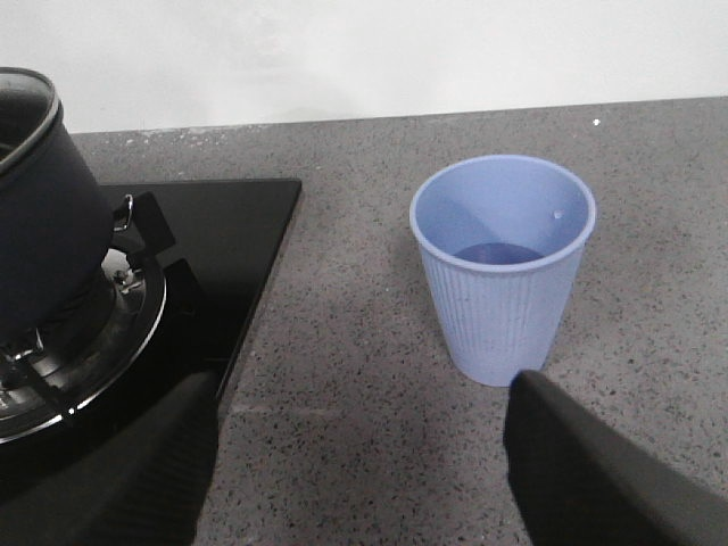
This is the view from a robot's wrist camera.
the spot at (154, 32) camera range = 50.5 centimeters.
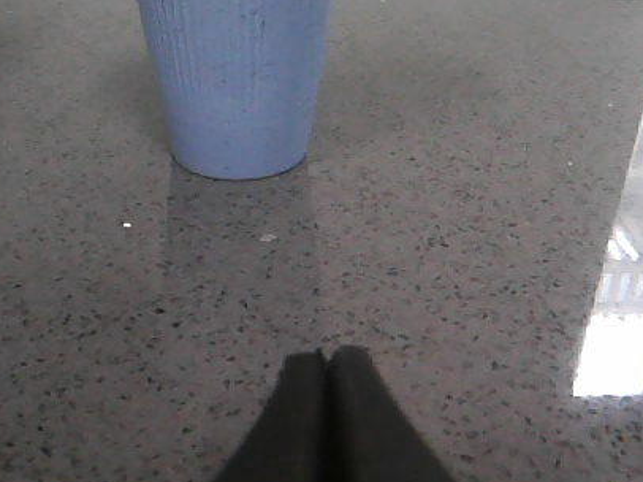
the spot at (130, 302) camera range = 23.9 centimeters.
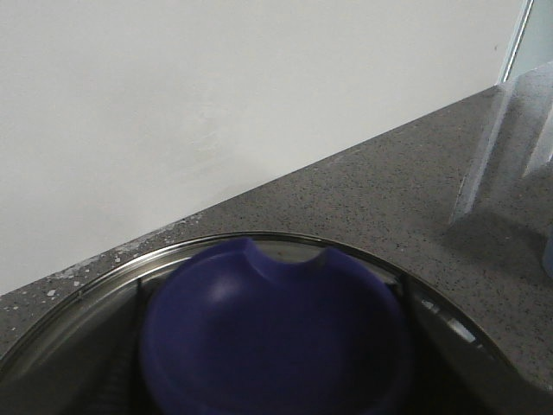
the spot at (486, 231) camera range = 40.6 centimeters.
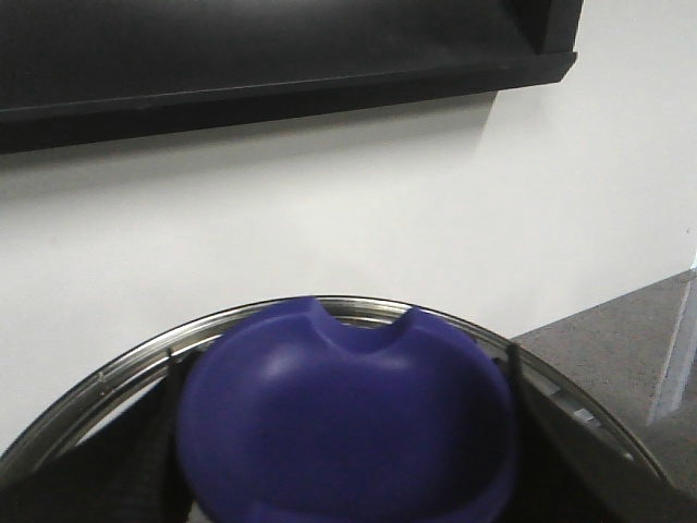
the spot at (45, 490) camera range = 6.1 centimeters.
